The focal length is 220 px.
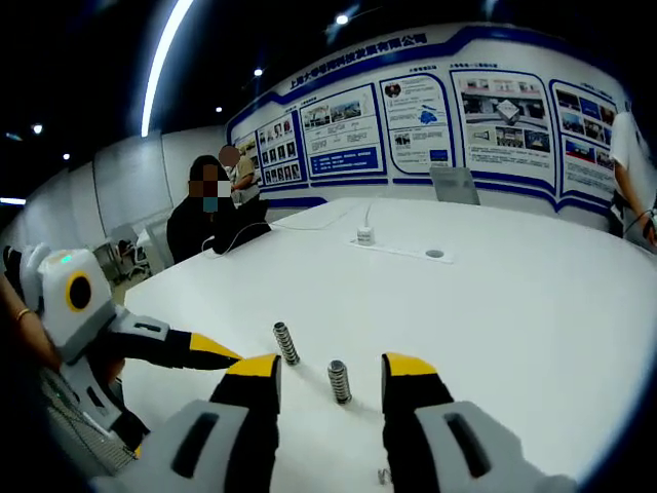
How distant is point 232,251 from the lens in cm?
64.1

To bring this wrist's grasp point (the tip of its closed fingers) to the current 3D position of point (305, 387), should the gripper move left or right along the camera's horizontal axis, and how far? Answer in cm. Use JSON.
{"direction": "left", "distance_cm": 3.2}

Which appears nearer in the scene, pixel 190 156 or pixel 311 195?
pixel 311 195

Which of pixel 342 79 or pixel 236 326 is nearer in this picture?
pixel 236 326

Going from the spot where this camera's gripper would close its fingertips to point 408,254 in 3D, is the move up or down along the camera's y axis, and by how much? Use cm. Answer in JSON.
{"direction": "up", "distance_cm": 6.1}

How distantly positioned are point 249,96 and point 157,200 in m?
2.719

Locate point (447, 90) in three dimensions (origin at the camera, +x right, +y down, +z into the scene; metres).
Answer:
(1.058, -1.505, 1.352)

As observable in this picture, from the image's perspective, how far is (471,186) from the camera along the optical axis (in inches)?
48.83

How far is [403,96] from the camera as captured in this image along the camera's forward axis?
1638mm

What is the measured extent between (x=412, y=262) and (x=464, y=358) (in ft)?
0.815

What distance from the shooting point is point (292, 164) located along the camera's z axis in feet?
10.006

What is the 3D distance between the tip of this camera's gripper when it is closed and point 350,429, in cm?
9.4

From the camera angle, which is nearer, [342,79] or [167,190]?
[342,79]

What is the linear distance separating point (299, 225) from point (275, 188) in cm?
306.8

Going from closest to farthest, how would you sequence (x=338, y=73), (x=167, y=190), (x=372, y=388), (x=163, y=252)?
(x=372, y=388) → (x=163, y=252) → (x=338, y=73) → (x=167, y=190)

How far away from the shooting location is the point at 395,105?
174.4cm

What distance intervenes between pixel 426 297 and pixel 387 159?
215.3 centimetres

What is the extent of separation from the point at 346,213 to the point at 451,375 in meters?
0.757

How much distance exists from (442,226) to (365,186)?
1985 millimetres

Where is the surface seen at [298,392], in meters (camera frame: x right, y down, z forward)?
(-0.035, 0.142, 0.186)

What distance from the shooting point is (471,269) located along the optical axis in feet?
1.133

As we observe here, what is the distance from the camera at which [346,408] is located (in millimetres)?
164

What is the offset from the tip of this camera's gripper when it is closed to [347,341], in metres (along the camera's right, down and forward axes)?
(0.014, 0.045, 0.123)

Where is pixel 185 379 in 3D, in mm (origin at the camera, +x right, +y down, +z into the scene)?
(-189, 161, 193)

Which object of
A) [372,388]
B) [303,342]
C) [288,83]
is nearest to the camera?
[372,388]

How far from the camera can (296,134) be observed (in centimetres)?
272.4

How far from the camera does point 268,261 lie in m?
0.517
